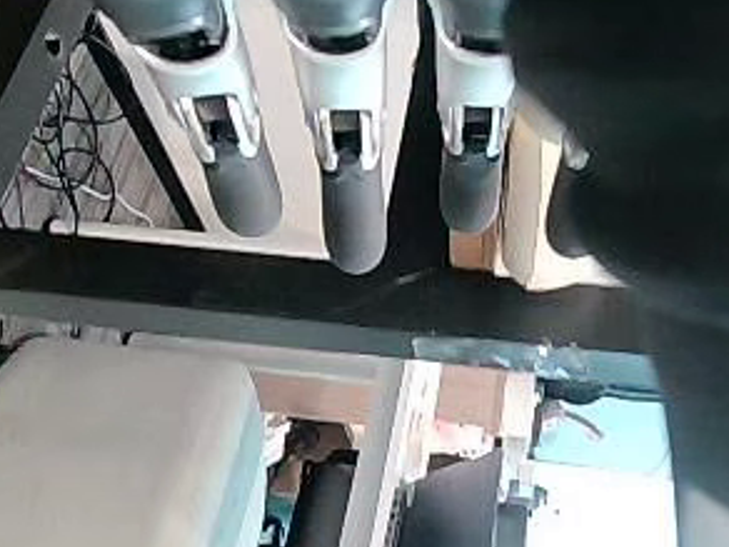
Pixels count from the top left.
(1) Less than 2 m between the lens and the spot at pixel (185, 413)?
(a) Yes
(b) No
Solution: (a) Yes
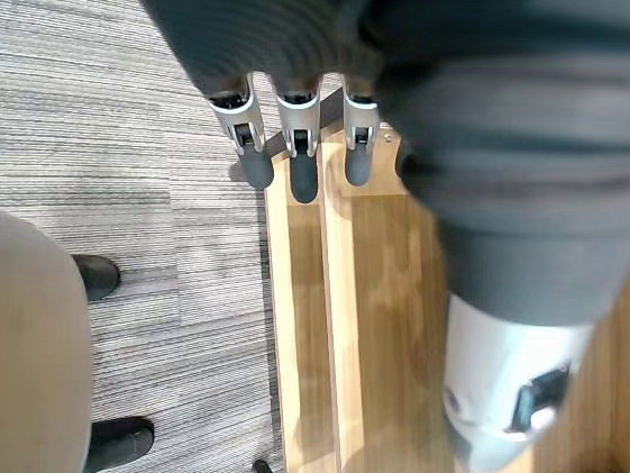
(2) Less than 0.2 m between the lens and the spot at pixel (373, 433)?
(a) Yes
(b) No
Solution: (b) No
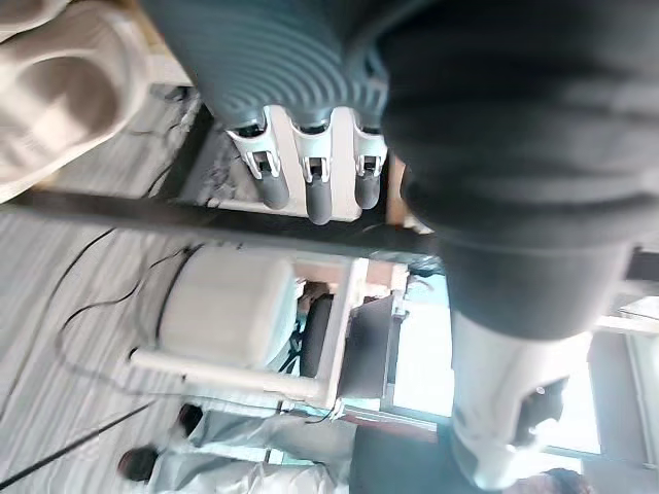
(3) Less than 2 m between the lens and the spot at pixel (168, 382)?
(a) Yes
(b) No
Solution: (a) Yes
